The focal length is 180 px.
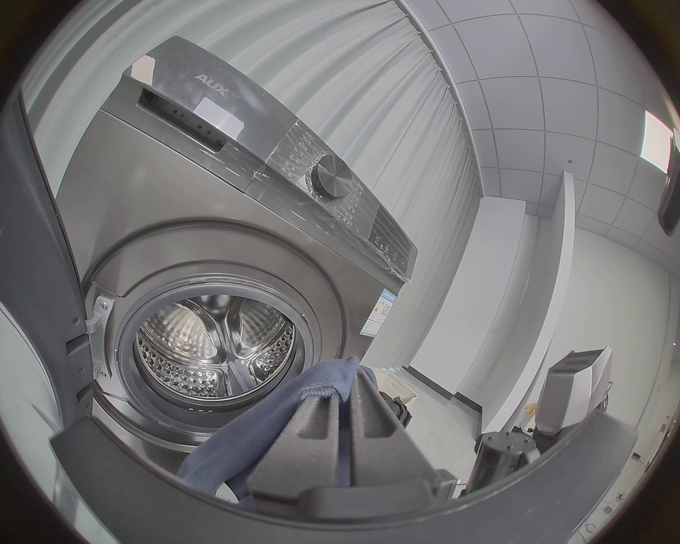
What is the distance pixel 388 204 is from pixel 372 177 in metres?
0.220

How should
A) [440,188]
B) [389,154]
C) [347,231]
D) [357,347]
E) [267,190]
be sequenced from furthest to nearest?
[440,188], [389,154], [357,347], [347,231], [267,190]

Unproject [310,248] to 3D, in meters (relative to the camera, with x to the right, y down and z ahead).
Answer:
(-0.040, -0.032, 0.253)

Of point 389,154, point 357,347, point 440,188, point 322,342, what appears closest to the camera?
point 322,342

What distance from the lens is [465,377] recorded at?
1.798m

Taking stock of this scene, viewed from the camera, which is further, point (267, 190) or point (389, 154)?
point (389, 154)

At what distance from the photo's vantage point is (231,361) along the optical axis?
1.698ft

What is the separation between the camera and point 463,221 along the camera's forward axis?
2049 mm

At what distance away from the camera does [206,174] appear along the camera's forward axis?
0.153 m

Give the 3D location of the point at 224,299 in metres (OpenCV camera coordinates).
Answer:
(-0.324, 0.079, 0.460)

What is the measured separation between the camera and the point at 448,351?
6.516 feet

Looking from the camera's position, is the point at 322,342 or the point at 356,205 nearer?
the point at 356,205

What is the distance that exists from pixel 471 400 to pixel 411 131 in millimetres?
2869

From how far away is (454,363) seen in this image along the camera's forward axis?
188.1 centimetres

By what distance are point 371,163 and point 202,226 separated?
1041 mm

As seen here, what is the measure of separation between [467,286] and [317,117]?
2.484m

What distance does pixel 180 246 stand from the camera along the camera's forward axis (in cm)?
16.4

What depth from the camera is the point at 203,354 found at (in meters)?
0.455

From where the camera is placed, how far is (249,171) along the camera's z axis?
0.578 feet

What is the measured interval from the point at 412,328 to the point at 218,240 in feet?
6.787

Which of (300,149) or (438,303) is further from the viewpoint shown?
(438,303)

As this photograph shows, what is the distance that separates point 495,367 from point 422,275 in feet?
5.128

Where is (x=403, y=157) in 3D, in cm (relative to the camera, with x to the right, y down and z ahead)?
(44.0, -78.3, 111.1)
